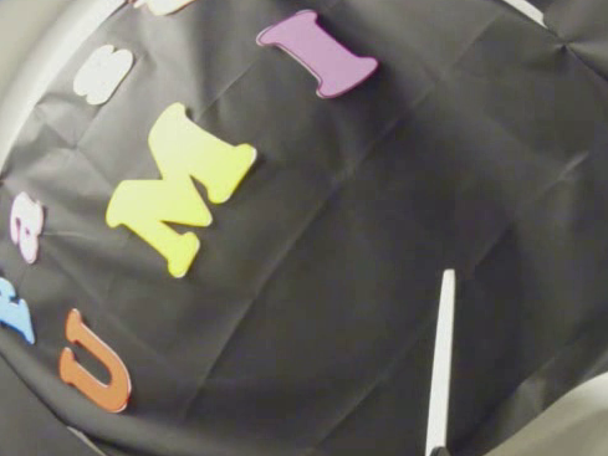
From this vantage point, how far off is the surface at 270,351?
About 1.025 m.
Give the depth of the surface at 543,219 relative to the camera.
About 0.855 m.
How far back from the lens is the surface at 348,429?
About 1.005 m.
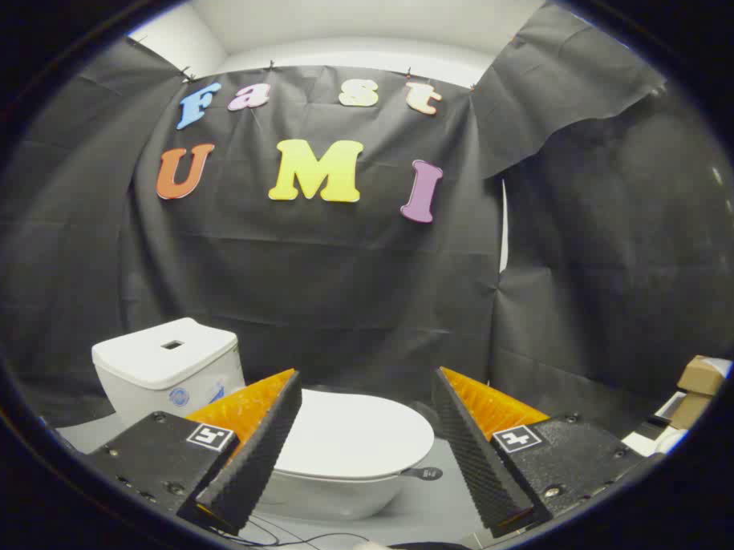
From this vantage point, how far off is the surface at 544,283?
About 0.778 m.
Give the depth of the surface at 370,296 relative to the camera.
About 1.134 m.
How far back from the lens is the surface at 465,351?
About 1.074 m.
